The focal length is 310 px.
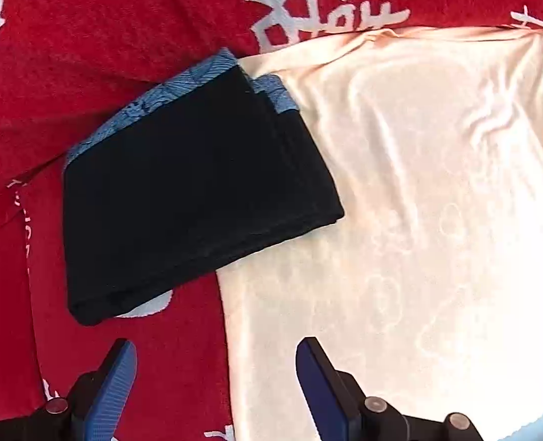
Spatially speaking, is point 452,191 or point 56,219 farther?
point 56,219

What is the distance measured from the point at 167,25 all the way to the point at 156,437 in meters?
0.451

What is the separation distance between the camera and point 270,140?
0.853 ft

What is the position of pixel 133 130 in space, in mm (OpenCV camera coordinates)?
(-139, -97, 291)

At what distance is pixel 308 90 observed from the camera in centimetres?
31.5

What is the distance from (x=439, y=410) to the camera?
22.6 cm

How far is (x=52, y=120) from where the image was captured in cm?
28.1

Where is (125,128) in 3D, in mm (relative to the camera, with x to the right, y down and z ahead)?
(-150, -102, 294)

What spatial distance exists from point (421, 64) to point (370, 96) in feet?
0.290

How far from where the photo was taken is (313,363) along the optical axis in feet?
0.308

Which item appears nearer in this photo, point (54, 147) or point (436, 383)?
point (436, 383)

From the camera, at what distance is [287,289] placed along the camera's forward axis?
0.923ft

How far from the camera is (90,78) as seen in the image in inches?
10.10

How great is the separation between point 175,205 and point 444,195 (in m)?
0.255

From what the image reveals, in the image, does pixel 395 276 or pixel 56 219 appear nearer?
pixel 395 276

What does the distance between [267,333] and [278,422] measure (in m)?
0.094

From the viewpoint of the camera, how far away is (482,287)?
242 millimetres

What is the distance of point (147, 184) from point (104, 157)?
73 mm

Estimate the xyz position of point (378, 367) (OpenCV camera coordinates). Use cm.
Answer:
(10.4, 13.0, 25.0)

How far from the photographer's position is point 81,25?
0.672 feet

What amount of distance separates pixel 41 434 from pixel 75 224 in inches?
11.77
